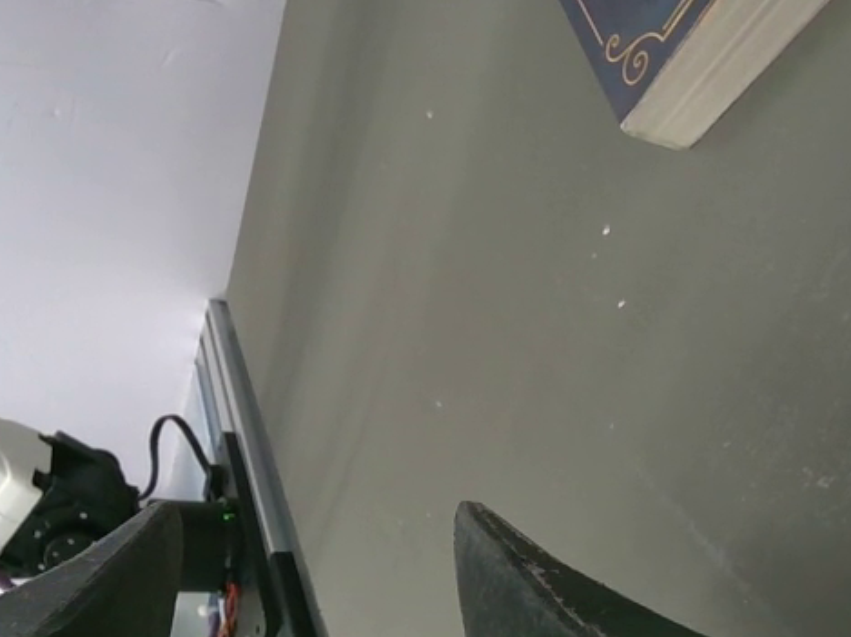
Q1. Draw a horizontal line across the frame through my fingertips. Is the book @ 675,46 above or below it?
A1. above

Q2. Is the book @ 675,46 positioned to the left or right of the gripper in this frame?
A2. right

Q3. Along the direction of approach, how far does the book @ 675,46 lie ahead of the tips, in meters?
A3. 0.063m

